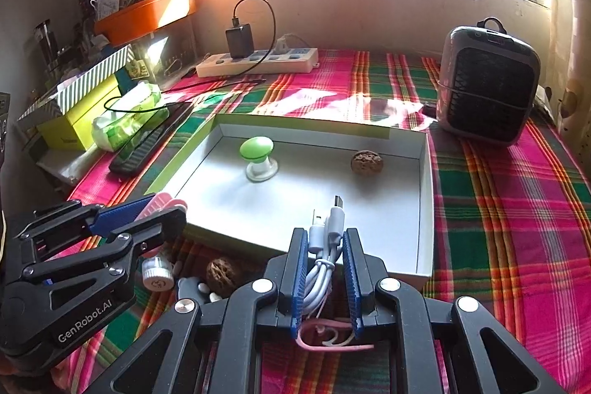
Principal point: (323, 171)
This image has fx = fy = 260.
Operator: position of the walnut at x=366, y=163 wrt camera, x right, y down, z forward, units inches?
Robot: (1.5, -0.3, 8.9)
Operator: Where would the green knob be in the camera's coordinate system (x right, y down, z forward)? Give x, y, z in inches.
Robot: (-2.4, -0.8, 9.2)
